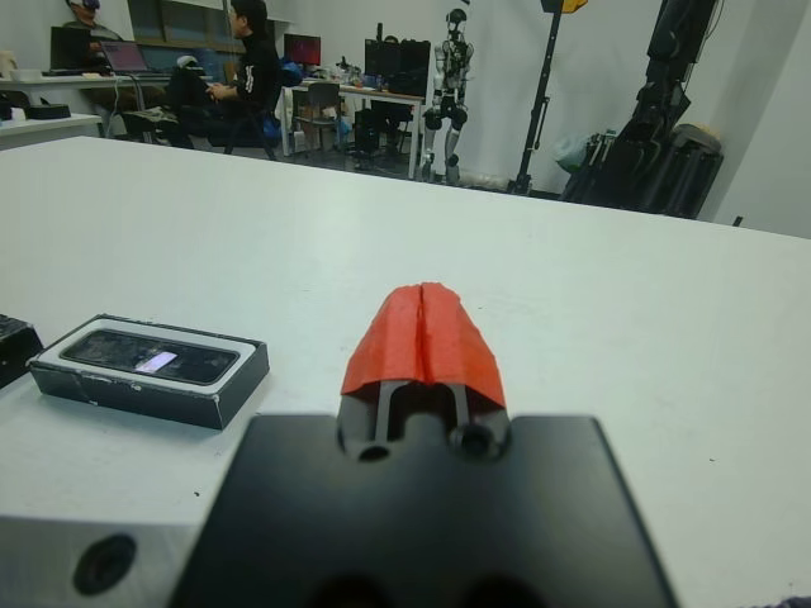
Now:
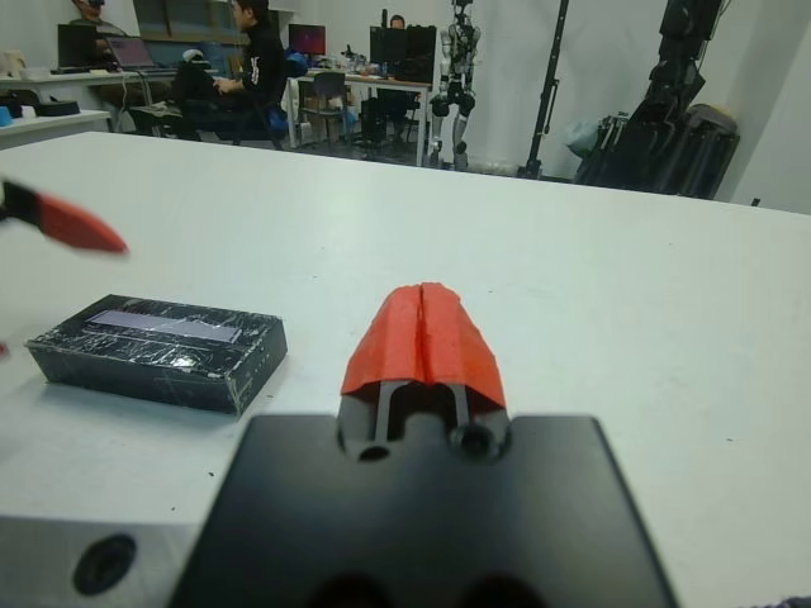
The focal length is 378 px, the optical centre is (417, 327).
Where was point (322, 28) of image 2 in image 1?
[317, 39]
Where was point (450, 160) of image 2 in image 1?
[442, 172]
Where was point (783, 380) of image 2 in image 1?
[763, 399]
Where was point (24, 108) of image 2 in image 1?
[14, 110]
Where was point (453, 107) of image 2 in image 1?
[445, 120]
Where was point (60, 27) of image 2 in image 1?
[53, 29]
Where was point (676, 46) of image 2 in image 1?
[662, 68]
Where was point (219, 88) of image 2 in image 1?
[213, 94]
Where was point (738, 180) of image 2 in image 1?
[721, 199]
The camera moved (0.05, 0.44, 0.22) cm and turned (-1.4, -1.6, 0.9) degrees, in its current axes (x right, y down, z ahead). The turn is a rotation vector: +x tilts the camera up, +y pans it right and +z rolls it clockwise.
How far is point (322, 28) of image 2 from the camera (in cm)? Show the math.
Same point in image 1: (317, 39)
Lens distortion: small
Without the rotation = (317, 39) rotated by (1.4, 1.6, -0.9) degrees = (322, 28)
Shift in x = 322 - 322 = 0 px, too small to triangulate
Estimated depth ≈ 346.9 cm
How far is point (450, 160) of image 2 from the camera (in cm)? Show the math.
Same point in image 1: (442, 172)
Lens distortion: small
Without the rotation = (442, 172) rotated by (1.4, 1.6, -0.9) degrees = (450, 160)
Shift in x = 450 - 450 = 0 px, too small to triangulate
Estimated depth ≈ 306.7 cm
